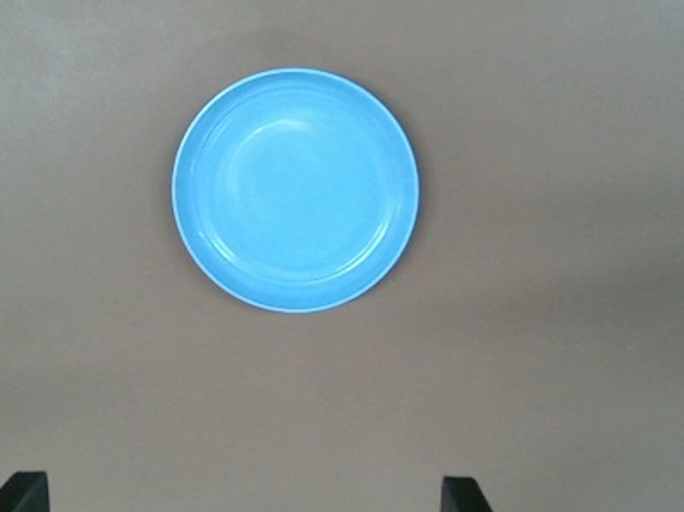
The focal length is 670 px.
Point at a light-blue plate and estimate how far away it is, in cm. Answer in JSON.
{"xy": [296, 188], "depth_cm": 55.1}
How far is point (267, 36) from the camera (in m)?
0.53
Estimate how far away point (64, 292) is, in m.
0.59
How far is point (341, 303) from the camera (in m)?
0.56
